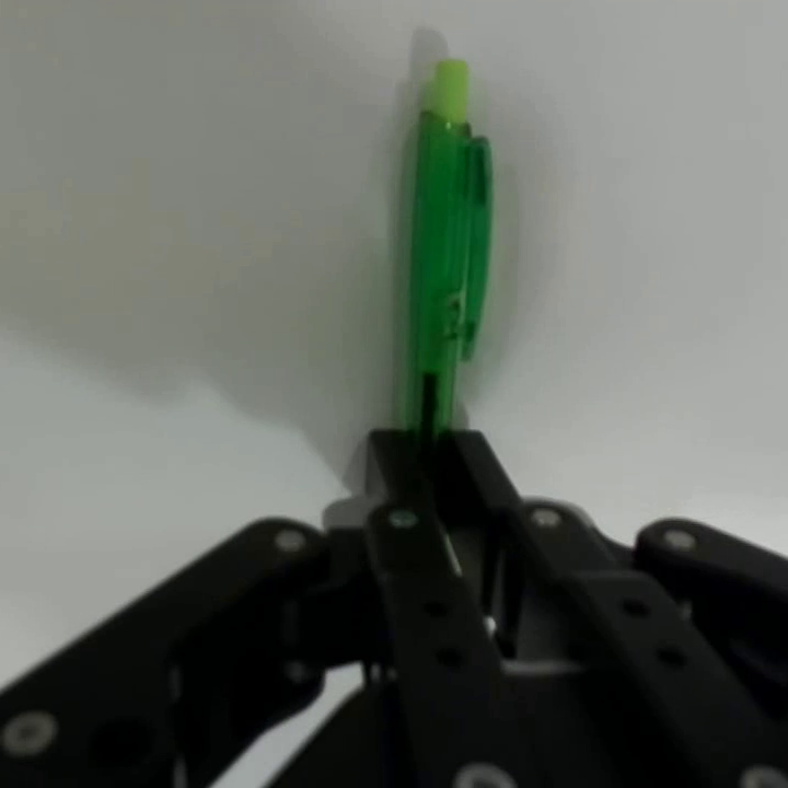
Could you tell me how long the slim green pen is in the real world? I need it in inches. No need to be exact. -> About 3 inches
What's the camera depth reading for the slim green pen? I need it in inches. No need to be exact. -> About 6 inches
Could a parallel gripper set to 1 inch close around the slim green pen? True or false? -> True
